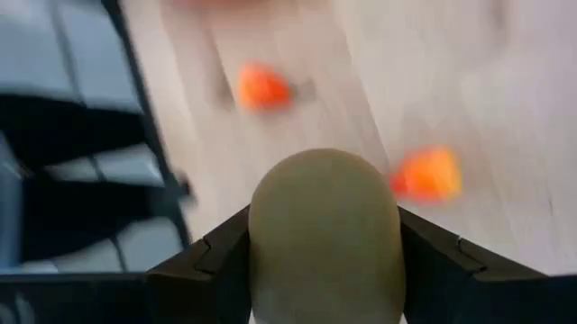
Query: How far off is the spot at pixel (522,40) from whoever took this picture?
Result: 13.7 cm.
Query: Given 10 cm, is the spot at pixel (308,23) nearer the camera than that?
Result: No.
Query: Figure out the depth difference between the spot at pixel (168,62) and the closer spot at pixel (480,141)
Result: 11.2 cm.
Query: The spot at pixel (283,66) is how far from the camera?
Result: 20.3 cm.
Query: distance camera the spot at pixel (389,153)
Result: 17.4 cm.
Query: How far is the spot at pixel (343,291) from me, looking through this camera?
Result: 7.3 cm.
